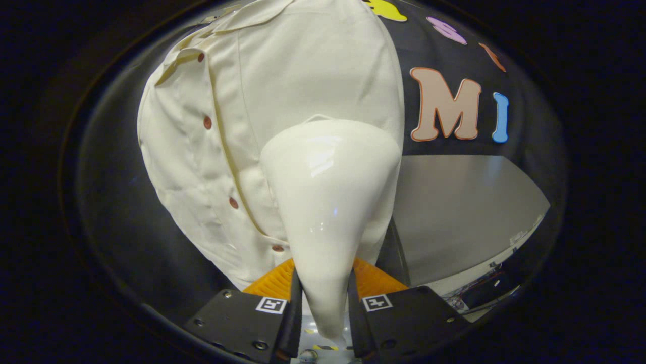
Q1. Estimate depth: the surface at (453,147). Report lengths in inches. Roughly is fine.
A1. 16 in, roughly.

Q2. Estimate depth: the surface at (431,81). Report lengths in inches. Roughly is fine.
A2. 11 in, roughly.

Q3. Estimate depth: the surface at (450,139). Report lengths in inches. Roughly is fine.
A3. 15 in, roughly.

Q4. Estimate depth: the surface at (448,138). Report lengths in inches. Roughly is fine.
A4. 15 in, roughly.

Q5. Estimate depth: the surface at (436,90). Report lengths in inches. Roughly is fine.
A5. 12 in, roughly.

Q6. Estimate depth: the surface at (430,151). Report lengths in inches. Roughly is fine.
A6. 17 in, roughly.

